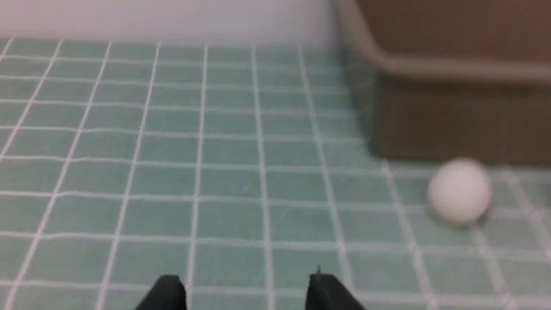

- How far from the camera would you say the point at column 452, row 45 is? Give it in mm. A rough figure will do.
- The point at column 452, row 45 lies at roughly 560 mm from the camera.
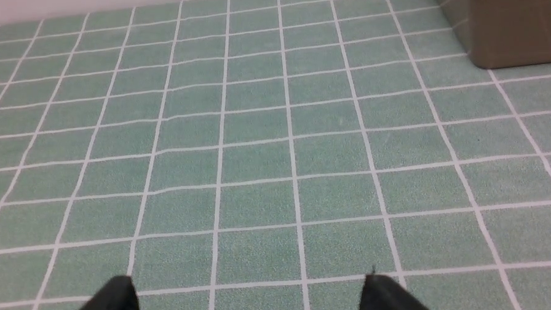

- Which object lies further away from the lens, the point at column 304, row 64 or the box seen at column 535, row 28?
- Of the point at column 304, row 64 and the box seen at column 535, row 28, the one with the larger depth is the point at column 304, row 64.
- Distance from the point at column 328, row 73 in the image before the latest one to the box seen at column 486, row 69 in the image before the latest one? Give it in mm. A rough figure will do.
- The box seen at column 486, row 69 in the image before the latest one and the point at column 328, row 73 in the image before the latest one are 147 mm apart.
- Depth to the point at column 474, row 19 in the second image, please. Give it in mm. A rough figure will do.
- From the lens, the point at column 474, row 19 in the second image is about 390 mm away.
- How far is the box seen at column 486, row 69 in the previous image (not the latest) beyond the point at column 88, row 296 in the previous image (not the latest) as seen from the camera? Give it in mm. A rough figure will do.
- The difference in camera distance, the box seen at column 486, row 69 in the previous image (not the latest) minus the point at column 88, row 296 in the previous image (not the latest), is 77 mm.
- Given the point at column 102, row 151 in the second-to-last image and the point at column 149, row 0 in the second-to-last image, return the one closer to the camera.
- The nearer to the camera, of the point at column 102, row 151 in the second-to-last image and the point at column 149, row 0 in the second-to-last image, is the point at column 102, row 151 in the second-to-last image.
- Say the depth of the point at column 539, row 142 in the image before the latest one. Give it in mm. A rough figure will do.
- The point at column 539, row 142 in the image before the latest one is at a depth of 401 mm.
